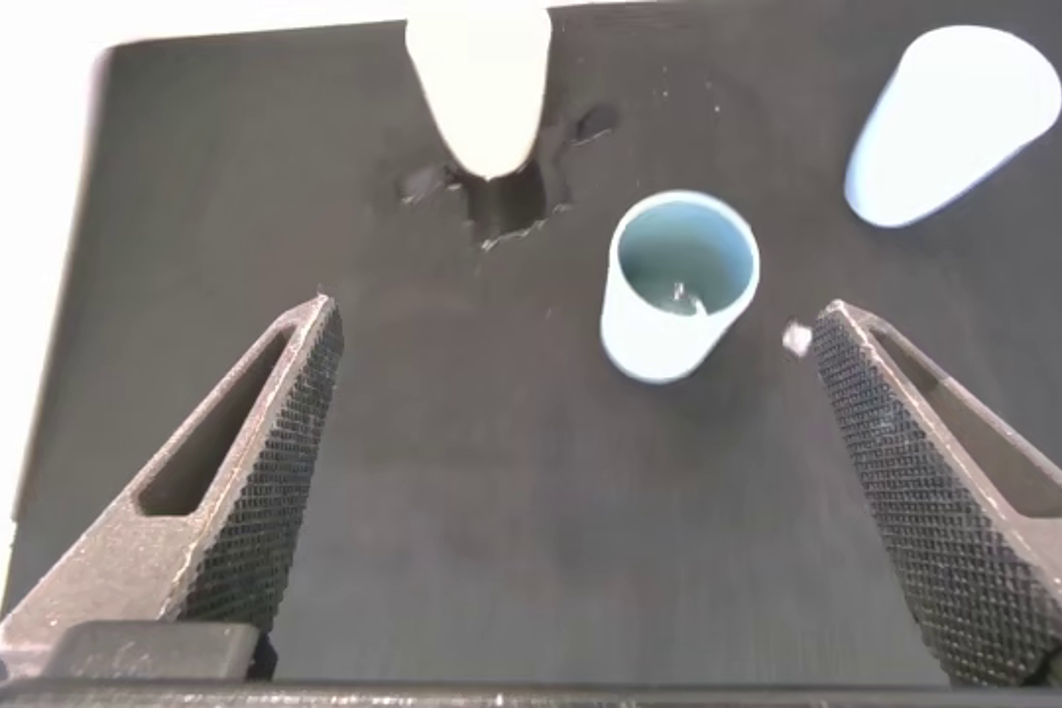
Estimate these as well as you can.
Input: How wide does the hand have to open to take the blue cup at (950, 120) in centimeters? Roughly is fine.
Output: approx. 8cm
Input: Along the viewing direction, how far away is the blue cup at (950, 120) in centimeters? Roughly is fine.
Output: approx. 32cm
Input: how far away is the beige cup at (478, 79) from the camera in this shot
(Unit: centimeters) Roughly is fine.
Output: approx. 37cm
